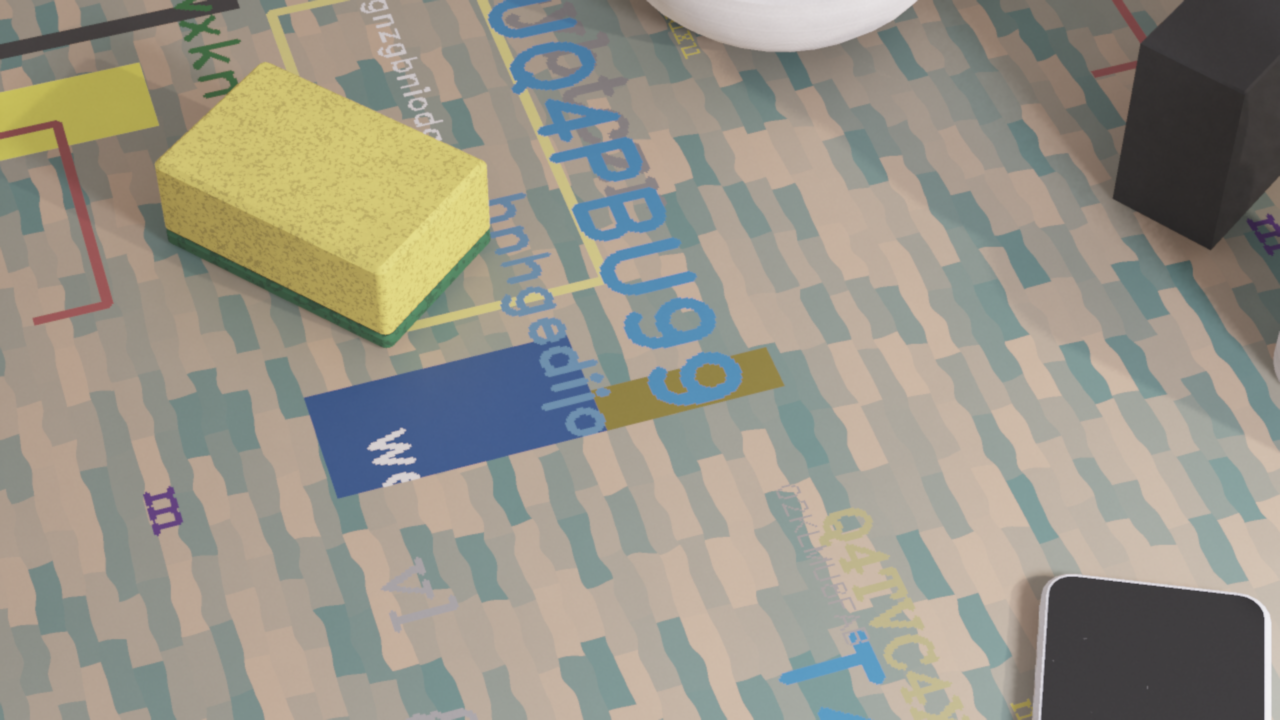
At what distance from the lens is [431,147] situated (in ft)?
3.15

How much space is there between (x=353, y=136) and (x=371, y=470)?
121mm

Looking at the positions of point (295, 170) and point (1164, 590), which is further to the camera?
point (295, 170)

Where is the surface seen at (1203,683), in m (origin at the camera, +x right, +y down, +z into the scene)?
(0.169, 0.097, 0.854)

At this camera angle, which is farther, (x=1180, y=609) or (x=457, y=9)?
(x=457, y=9)

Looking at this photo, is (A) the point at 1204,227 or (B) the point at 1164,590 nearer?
(B) the point at 1164,590

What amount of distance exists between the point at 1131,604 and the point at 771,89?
260mm

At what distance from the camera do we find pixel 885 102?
103.3cm

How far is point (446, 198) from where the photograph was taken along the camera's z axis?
3.104 ft

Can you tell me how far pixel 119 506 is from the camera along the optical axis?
90.9 cm

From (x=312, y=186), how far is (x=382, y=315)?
0.05 m

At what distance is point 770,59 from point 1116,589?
26.8 centimetres

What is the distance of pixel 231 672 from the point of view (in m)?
0.87

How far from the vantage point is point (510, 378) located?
94.5 cm

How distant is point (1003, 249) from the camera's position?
0.98m

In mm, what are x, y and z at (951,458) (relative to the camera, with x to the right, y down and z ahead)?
(101, 32, 923)

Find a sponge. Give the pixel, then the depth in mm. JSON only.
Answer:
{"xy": [325, 203], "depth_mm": 944}

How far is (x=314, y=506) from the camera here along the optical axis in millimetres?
909
